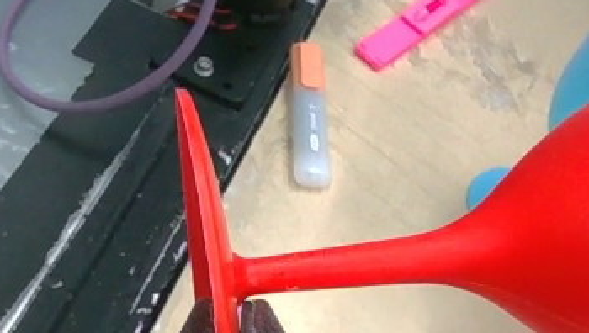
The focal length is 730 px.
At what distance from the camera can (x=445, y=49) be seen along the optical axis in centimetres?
59.2

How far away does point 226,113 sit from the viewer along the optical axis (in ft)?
1.610

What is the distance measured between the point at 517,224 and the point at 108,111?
357mm

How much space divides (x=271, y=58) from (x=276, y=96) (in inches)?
1.17

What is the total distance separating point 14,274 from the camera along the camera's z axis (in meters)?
0.380

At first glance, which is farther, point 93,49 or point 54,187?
point 93,49

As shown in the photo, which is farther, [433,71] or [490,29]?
[490,29]

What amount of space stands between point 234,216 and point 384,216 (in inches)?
3.95

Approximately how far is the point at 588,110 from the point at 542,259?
3.4 centimetres

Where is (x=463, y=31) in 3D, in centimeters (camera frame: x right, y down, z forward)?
(13.4, -10.7, 61.1)

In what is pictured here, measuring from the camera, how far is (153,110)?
472 mm

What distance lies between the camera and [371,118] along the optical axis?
52.9 cm

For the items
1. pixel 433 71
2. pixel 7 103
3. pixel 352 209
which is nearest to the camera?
pixel 7 103

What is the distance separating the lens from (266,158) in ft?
1.583

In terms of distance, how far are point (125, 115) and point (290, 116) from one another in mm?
113

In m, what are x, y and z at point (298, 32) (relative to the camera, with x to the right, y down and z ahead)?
(0.002, -0.098, 0.555)

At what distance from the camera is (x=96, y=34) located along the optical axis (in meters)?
0.495

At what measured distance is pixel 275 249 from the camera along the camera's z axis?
0.444 meters

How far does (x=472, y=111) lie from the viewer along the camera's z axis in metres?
0.560

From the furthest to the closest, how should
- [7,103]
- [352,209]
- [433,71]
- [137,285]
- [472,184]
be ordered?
[433,71]
[472,184]
[352,209]
[7,103]
[137,285]

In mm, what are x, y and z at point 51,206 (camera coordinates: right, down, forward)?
(-140, 23, 411)

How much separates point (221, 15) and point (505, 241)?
40.7cm
